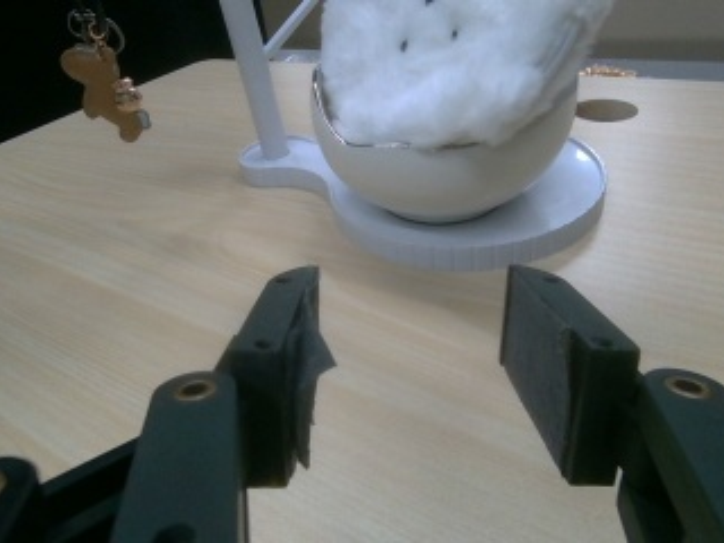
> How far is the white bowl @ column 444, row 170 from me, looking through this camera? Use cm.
21.6cm
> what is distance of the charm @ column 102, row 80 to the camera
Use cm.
27.8cm
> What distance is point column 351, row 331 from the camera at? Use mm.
231mm
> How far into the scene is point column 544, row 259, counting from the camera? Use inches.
10.0in
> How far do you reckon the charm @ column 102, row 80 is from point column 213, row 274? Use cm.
12.7cm
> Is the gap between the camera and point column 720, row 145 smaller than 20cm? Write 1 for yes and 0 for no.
0
